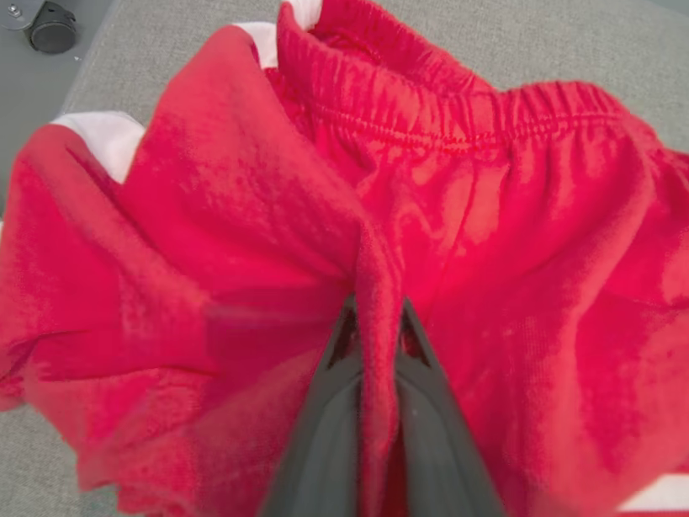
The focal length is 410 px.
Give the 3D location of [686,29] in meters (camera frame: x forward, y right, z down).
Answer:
(0.256, 0.233, -0.158)

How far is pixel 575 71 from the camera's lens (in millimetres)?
224

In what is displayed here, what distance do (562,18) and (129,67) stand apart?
0.778ft

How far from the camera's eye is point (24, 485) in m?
0.15

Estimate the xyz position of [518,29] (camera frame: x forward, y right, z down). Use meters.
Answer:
(0.227, 0.099, -0.131)

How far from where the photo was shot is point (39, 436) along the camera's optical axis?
157 millimetres

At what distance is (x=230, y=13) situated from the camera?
203 mm

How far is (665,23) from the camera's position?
0.25m

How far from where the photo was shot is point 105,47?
19.5 cm

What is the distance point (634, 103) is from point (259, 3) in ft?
0.70

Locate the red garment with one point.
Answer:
[539, 229]

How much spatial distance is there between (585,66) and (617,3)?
0.07 metres

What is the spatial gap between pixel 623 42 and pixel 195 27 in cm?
24.6

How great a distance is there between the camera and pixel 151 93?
0.19 meters

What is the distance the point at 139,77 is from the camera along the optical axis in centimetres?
19.0
